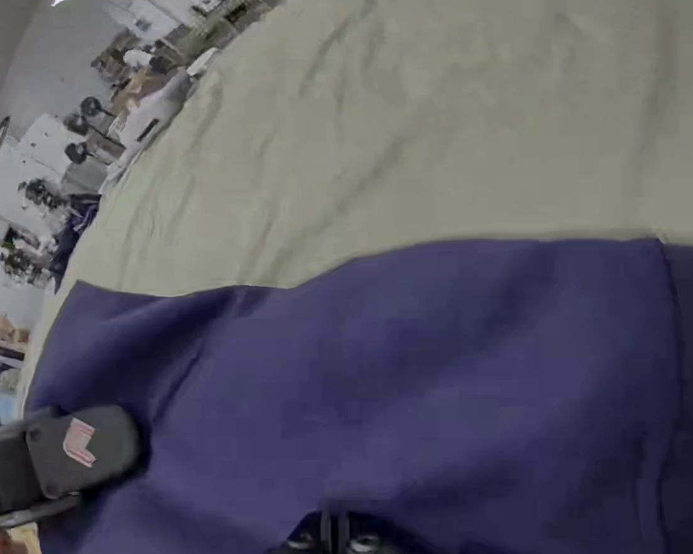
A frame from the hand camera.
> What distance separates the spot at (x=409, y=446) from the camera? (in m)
About 0.104 m
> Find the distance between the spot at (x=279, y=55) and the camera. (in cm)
About 42.8 cm
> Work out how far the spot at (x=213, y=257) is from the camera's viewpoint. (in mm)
About 261 mm
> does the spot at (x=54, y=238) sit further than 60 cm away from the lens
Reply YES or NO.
YES
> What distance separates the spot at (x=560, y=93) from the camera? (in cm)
About 15.0 cm
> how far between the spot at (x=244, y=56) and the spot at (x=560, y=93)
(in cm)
About 59.7 cm
